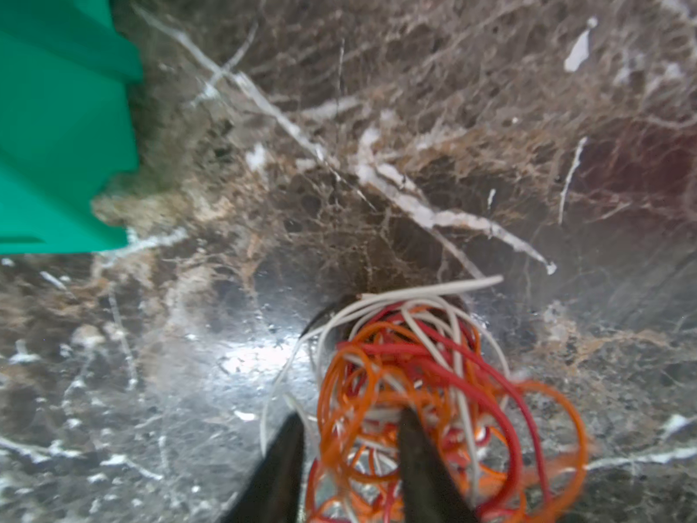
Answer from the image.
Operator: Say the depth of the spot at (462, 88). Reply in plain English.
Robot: That's 99 mm.
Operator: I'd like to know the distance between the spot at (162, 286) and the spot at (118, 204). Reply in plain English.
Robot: It's about 35 mm.
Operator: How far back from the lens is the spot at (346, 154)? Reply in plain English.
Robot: That's 106 mm.
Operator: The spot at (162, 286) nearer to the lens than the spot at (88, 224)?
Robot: No.
